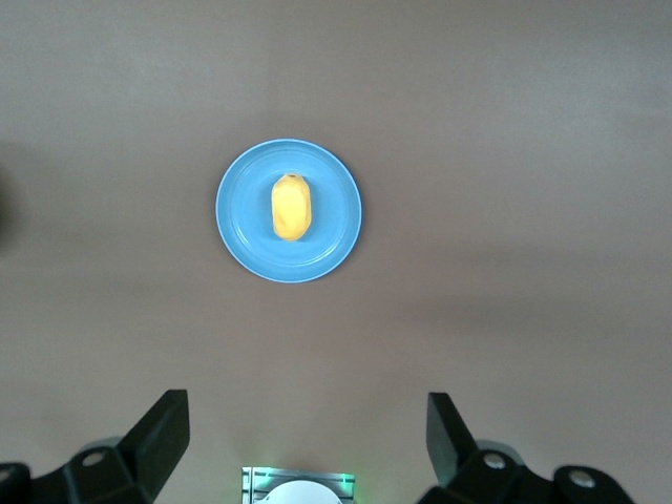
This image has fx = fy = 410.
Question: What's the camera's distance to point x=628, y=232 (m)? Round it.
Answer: around 0.58 m

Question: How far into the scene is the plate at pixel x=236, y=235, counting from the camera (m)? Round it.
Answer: around 0.57 m

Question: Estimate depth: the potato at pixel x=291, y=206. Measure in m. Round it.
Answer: around 0.52 m

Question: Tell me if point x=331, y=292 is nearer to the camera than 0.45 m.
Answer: nope

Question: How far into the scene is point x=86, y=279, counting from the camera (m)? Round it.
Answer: around 0.60 m

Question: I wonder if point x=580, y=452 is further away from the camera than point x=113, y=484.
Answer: yep

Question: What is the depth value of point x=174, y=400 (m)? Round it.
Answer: around 0.14 m

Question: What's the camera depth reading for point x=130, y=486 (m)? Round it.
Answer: around 0.09 m

